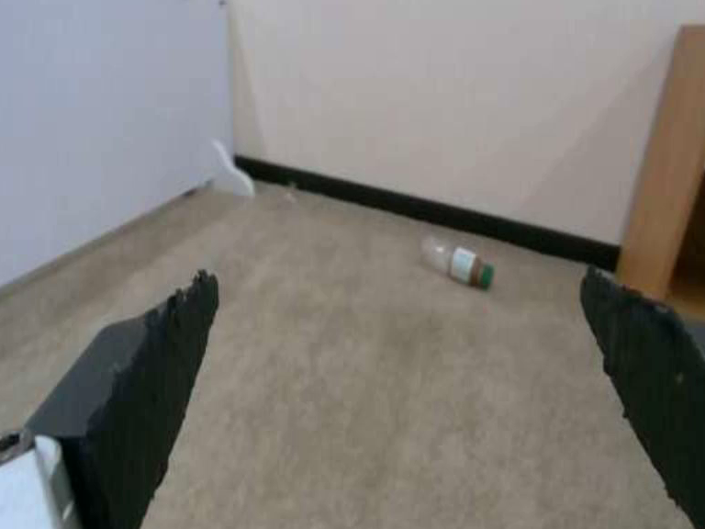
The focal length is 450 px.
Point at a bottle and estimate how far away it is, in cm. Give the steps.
Position in the image: (462, 264)
Edges: (421, 248), (492, 277)
Span in the image = √((492 - 421)² + (277 - 248)²) = 77 px
True span ≈ 18.0 cm
Distance = focal length · true span / span in the image = 450 · 18.0 / 77 = 105.2 cm
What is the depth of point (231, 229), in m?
1.101
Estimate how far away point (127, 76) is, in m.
0.974
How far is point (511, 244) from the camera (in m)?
1.176
